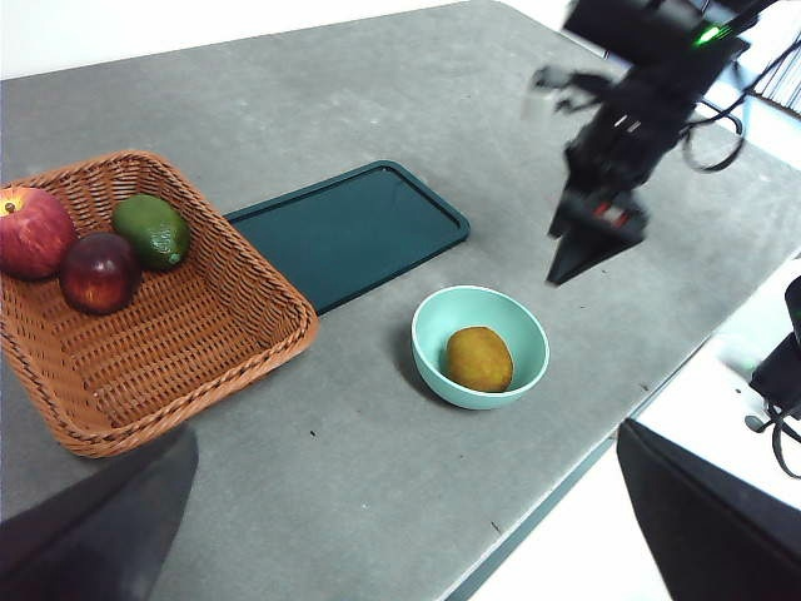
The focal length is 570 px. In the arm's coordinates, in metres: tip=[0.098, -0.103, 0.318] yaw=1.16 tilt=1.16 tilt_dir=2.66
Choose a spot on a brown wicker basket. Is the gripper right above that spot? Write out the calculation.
Brown wicker basket: at (189, 339)
Where the gripper would land: below the image
Gap right in the image ≈ -0.148 m
Gap up in the image ≈ 0.258 m
Image right, in the arm's axes = (cos(yaw), sin(yaw)) = (cos(1.16), sin(1.16)) = (0.399, 0.917)
Image up, in the arm's axes = (-sin(yaw), cos(yaw)) = (-0.917, 0.399)
Move = gap right * image right + gap up * image up = -0.148 * (0.399, 0.917) + 0.258 * (-0.917, 0.399) = (-0.296, -0.033) m
Goal = tip + move = (0.098, -0.103) + (-0.296, -0.033) = (-0.198, -0.136) m
Length of the move = sqrt((-0.296)^2 + (-0.033)^2) = 0.298 m
Lined up (within 0.02 m)? 0.298 >= 0.02, so no
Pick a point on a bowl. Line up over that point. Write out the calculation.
Bowl: at (432, 357)
Where the gripper would land: below the image
Gap right in the image ≈ 0.063 m
Gap up in the image ≈ 0.264 m
Image right, in the arm's axes = (cos(yaw), sin(yaw)) = (cos(1.16), sin(1.16)) = (0.399, 0.917)
Image up, in the arm's axes = (-sin(yaw), cos(yaw)) = (-0.917, 0.399)
Move = gap right * image right + gap up * image up = 0.063 * (0.399, 0.917) + 0.264 * (-0.917, 0.399) = (-0.217, 0.163) m
Goal = tip + move = (0.098, -0.103) + (-0.217, 0.163) = (-0.119, 0.060) m
Length of the move = sqrt((-0.217)^2 + 0.163^2) = 0.271 m
Already lined up (within 0.02 m)? 0.271 >= 0.02, so no
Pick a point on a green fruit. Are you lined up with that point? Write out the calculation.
Green fruit: at (154, 228)
Where the gripper would land: below the image
Gap right in the image ≈ -0.190 m
Gap up in the image ≈ 0.333 m
Image right, in the arm's axes = (cos(yaw), sin(yaw)) = (cos(1.16), sin(1.16)) = (0.399, 0.917)
Image up, in the arm's axes = (-sin(yaw), cos(yaw)) = (-0.917, 0.399)
Move = gap right * image right + gap up * image up = -0.190 * (0.399, 0.917) + 0.333 * (-0.917, 0.399) = (-0.381, -0.041) m
Goal = tip + move = (0.098, -0.103) + (-0.381, -0.041) = (-0.283, -0.144) m
Length of the move = sqrt((-0.381)^2 + (-0.041)^2) = 0.383 m
Lined up (within 0.02 m)? 0.383 >= 0.02, so no
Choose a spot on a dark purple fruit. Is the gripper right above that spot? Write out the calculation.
Dark purple fruit: at (99, 268)
Where the gripper would land: below the image
Gap right in the image ≈ -0.215 m
Gap up in the image ≈ 0.275 m
Image right, in the arm's axes = (cos(yaw), sin(yaw)) = (cos(1.16), sin(1.16)) = (0.399, 0.917)
Image up, in the arm's axes = (-sin(yaw), cos(yaw)) = (-0.917, 0.399)
Move = gap right * image right + gap up * image up = -0.215 * (0.399, 0.917) + 0.275 * (-0.917, 0.399) = (-0.338, -0.087) m
Goal = tip + move = (0.098, -0.103) + (-0.338, -0.087) = (-0.240, -0.190) m
Length of the move = sqrt((-0.338)^2 + (-0.087)^2) = 0.349 m
Lined up (within 0.02 m)? 0.349 >= 0.02, so no
